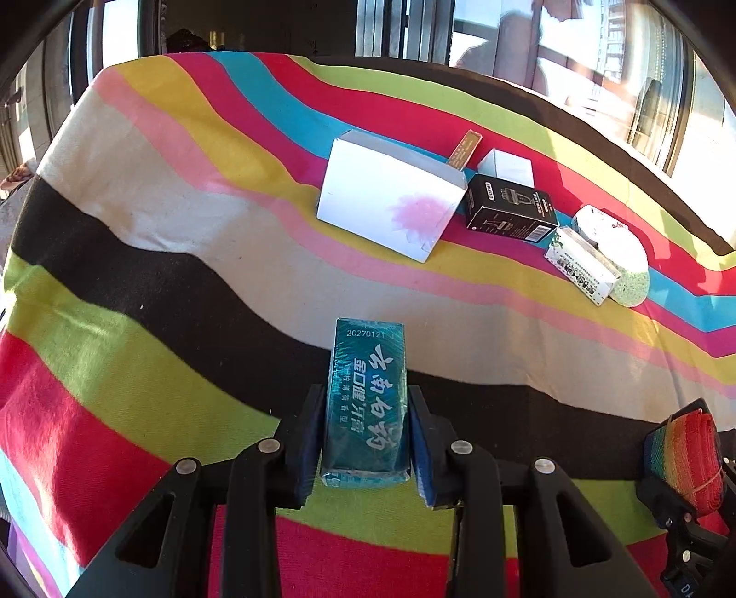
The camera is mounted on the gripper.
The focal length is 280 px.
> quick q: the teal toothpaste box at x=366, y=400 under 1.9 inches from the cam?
no
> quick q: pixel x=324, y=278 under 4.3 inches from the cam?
no
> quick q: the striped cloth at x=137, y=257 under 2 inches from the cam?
no
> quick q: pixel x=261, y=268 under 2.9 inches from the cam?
no
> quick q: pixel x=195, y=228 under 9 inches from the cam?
yes
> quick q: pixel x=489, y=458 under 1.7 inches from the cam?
no
